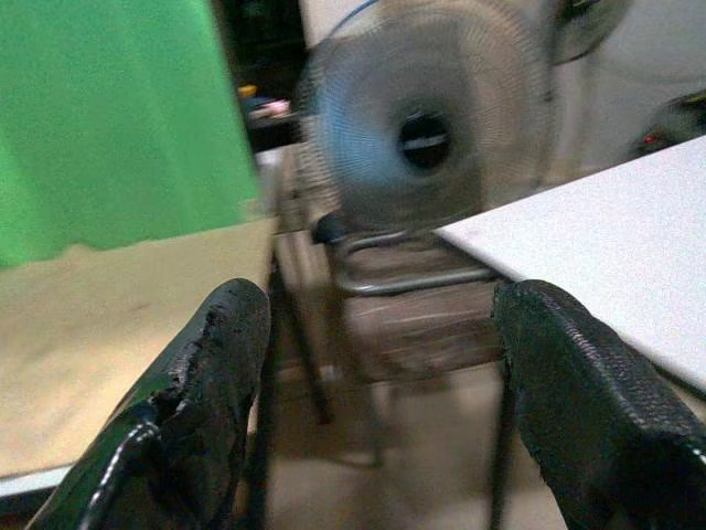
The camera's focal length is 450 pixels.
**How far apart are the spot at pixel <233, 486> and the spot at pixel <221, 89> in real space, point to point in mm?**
Roughly 469 millimetres.

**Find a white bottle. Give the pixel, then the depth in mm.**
Not in this picture.

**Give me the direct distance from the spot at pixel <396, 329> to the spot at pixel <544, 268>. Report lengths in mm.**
Roughly 416 millimetres.

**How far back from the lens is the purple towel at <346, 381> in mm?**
No purple towel visible.

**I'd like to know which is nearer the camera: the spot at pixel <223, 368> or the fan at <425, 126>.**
The spot at pixel <223, 368>.

